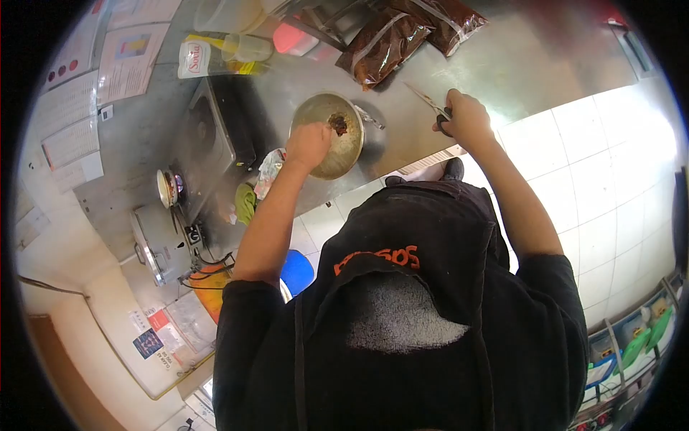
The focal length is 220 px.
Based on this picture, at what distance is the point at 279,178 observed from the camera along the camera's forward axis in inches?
15.11

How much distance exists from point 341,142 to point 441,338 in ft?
1.545

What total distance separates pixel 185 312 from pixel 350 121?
3.033m

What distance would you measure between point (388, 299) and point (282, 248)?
8.76 inches

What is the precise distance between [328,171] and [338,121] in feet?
0.428

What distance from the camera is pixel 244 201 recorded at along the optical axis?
0.702m

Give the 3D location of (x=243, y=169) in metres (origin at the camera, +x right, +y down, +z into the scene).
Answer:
(-0.373, -0.180, 0.677)

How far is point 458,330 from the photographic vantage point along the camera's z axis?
0.531 ft

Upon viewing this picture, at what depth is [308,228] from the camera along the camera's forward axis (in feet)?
5.857

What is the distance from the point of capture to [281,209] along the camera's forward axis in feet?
1.184

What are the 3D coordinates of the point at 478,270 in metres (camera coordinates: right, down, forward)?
(0.116, 0.045, 0.176)

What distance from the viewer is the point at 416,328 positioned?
179 millimetres

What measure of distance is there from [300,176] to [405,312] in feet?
0.954

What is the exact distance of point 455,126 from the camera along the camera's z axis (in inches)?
13.10

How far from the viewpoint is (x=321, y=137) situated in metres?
0.408

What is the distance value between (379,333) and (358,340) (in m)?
0.021

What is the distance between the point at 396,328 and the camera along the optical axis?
184 mm

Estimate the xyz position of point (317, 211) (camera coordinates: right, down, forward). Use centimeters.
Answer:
(-26.6, -7.6, 165.2)
